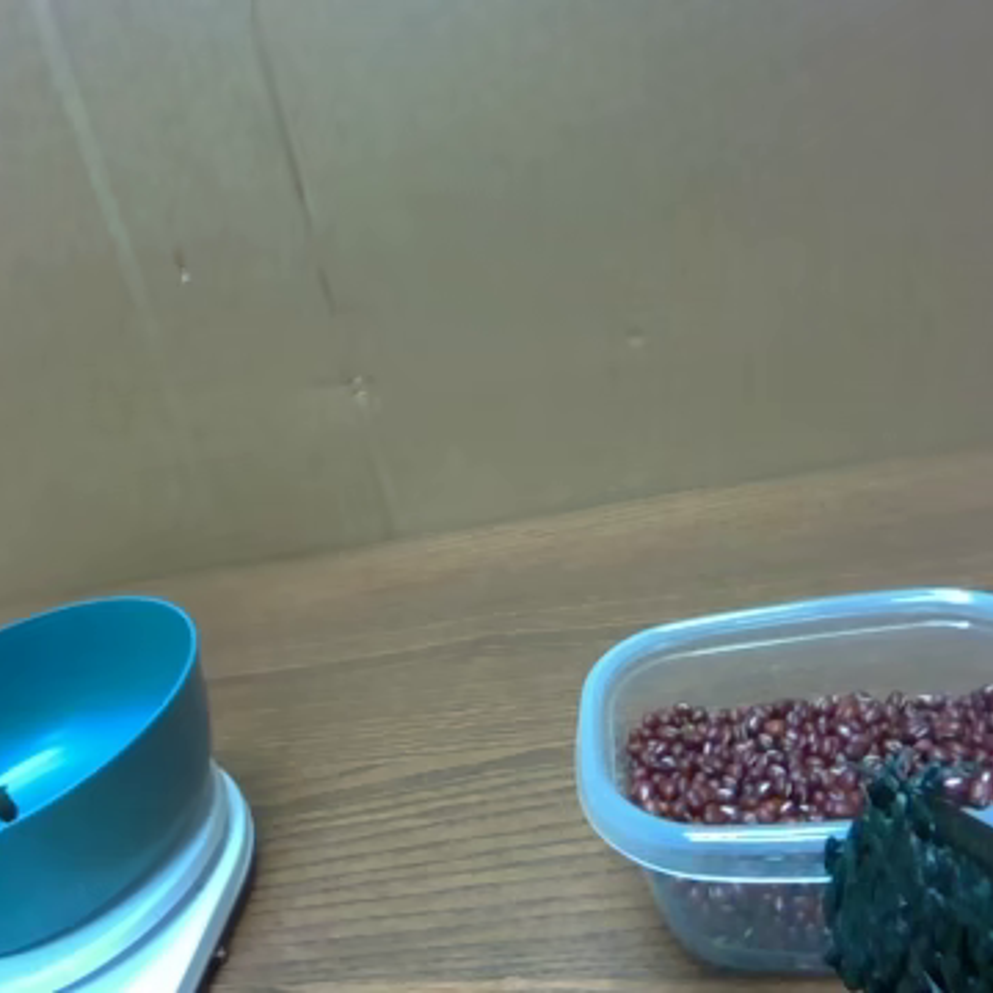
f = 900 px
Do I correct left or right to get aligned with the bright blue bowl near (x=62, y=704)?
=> Left, no doubt.
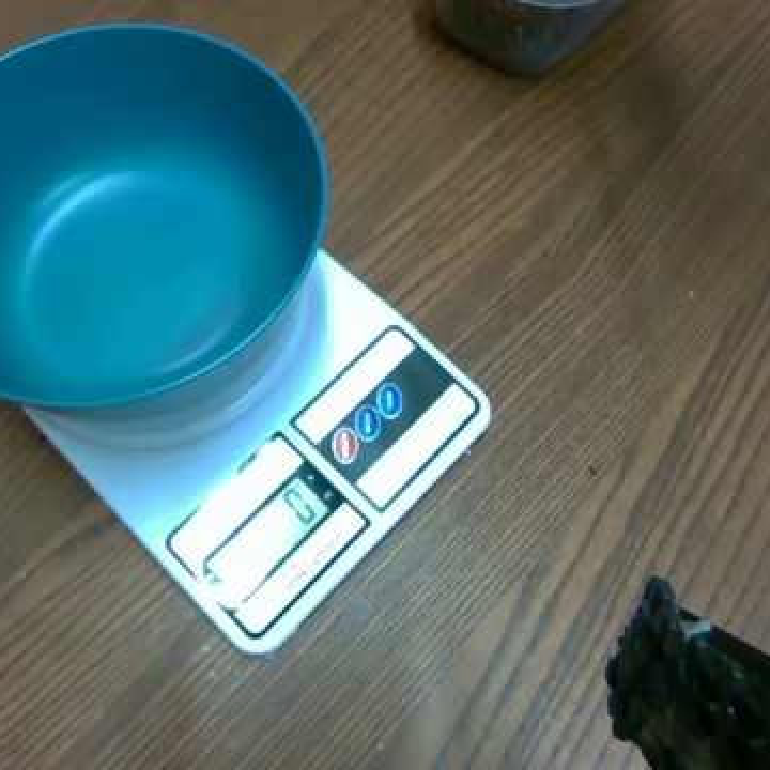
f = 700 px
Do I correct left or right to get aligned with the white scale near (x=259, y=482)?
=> Left, no doubt.
